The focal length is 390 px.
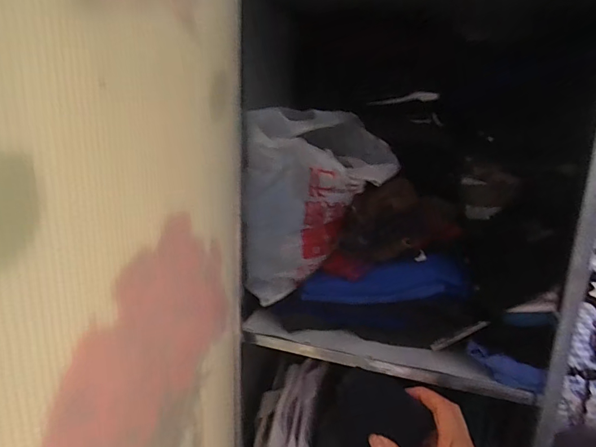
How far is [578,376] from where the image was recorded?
1380 millimetres

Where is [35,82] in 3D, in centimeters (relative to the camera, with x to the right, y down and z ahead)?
(-13.6, -7.3, 20.0)

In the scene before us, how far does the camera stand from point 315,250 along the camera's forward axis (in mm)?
589

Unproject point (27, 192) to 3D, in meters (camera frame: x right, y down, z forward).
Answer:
(-0.141, -0.016, 0.202)

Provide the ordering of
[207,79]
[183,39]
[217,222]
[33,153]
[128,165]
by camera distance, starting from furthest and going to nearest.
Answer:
[217,222] > [207,79] > [183,39] > [128,165] > [33,153]

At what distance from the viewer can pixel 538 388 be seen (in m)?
0.459

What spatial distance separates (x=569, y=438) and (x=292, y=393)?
1.323 meters

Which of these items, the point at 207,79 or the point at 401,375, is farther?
the point at 401,375

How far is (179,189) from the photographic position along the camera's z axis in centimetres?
36.2

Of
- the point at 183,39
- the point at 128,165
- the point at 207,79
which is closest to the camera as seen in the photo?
the point at 128,165

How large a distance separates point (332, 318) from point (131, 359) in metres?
0.368

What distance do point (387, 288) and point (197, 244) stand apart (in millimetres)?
302

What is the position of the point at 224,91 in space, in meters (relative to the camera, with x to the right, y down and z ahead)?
(-0.084, -0.150, 0.439)

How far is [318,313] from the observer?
0.624 m

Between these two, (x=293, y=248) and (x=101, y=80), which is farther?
(x=293, y=248)

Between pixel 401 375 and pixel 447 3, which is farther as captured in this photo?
pixel 447 3

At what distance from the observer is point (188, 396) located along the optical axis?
423 millimetres

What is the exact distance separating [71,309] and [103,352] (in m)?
0.049

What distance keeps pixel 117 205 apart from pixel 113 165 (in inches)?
1.11

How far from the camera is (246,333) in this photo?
621mm

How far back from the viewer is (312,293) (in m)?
0.605

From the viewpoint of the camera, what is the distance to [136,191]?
0.965ft

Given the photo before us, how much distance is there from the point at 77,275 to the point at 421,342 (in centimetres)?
48.3
